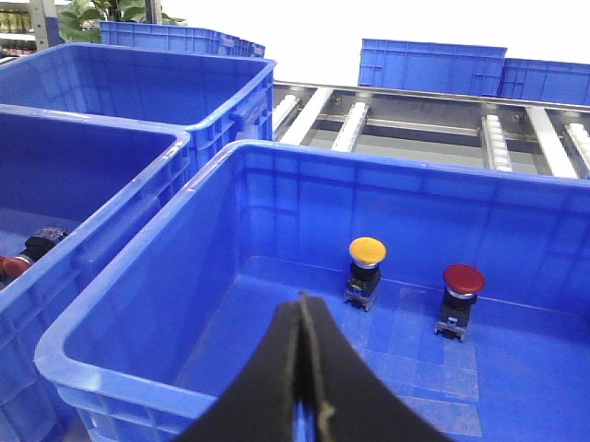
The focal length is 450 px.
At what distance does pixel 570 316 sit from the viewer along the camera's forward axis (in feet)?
1.668

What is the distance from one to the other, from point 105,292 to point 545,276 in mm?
440

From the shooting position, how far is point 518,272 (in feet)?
1.640

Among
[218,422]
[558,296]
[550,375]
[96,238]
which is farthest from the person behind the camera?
[558,296]

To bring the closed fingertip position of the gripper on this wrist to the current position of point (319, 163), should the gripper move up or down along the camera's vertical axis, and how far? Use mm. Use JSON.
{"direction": "up", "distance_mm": 83}

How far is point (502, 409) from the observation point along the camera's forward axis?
0.420 metres

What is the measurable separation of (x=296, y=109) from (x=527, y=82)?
1.073 metres

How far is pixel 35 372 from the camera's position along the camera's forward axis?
13.16 inches

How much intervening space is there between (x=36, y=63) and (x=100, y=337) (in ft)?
2.246

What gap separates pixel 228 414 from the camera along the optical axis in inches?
2.69

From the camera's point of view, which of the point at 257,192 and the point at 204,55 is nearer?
the point at 257,192

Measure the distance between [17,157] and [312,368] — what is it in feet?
2.135

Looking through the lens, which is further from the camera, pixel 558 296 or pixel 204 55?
pixel 204 55

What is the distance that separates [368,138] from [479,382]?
2.516 feet

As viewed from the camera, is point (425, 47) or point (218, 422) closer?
point (218, 422)

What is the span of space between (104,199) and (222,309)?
0.235 meters

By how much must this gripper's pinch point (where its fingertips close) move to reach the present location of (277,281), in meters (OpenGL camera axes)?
(-0.022, -0.055, -0.437)

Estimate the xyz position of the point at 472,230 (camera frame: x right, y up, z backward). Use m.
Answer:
(0.193, -0.022, -0.488)

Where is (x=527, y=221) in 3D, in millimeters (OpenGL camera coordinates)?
(240, -11, -466)

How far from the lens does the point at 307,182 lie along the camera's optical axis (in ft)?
1.680

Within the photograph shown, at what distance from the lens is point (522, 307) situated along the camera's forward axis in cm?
51.9

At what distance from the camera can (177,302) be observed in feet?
1.367

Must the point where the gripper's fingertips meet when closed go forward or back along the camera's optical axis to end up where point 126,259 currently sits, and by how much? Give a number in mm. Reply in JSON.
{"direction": "forward", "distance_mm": 225}

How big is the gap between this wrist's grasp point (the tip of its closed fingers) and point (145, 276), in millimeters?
269

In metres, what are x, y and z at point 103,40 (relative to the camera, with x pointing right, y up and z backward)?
(-0.623, 0.561, -1.514)

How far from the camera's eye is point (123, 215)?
1.350ft

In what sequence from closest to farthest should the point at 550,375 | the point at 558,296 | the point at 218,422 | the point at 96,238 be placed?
the point at 218,422, the point at 96,238, the point at 550,375, the point at 558,296
